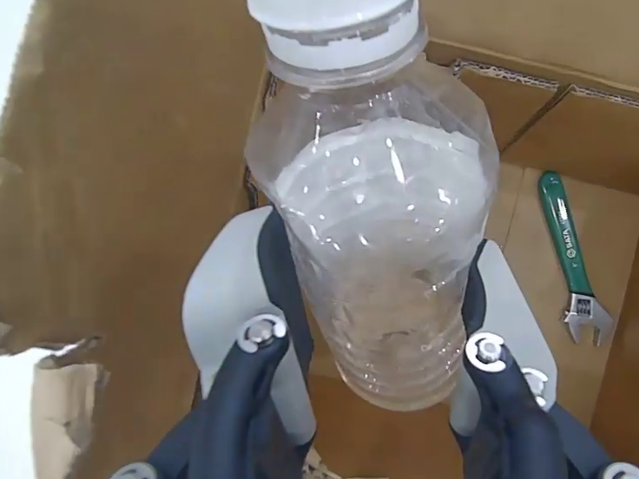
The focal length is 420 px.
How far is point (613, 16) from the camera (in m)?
0.18
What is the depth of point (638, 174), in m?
0.31
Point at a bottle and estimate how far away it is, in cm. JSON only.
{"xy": [372, 150], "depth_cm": 9.4}
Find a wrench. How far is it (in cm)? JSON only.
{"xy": [583, 312], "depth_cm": 35.6}
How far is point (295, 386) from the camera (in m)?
0.10
